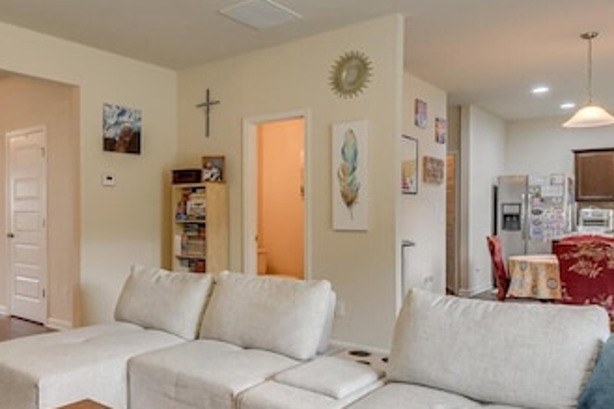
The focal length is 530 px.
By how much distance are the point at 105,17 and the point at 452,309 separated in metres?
3.38

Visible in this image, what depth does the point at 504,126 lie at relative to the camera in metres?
9.81

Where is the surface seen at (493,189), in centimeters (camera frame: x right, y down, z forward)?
(290, -24, 934)

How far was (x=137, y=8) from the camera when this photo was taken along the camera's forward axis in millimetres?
3923

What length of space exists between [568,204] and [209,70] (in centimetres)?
607

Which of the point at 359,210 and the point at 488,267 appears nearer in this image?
the point at 359,210

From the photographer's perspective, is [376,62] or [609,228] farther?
[609,228]

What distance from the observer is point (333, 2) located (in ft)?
13.5

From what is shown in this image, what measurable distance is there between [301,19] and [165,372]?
306 cm

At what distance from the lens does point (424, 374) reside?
2.36 meters

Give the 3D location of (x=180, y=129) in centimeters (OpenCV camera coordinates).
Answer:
(-144, -84, 579)

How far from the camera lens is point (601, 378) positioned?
2.09 m

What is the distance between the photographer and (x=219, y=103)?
5.47m

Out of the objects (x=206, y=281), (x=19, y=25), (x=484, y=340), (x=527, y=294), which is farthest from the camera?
(x=527, y=294)

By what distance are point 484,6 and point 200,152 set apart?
9.56 feet

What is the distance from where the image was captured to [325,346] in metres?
2.97

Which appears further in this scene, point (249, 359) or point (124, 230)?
point (124, 230)

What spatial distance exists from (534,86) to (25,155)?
6.24m

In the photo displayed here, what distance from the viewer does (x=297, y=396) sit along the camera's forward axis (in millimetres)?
2238

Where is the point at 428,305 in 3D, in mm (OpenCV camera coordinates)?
(511, 447, 2510)

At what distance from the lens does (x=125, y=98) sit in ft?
17.0

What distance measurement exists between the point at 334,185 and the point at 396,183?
1.82 feet

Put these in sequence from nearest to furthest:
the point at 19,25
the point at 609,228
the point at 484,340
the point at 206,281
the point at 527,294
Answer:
the point at 484,340 → the point at 206,281 → the point at 19,25 → the point at 527,294 → the point at 609,228
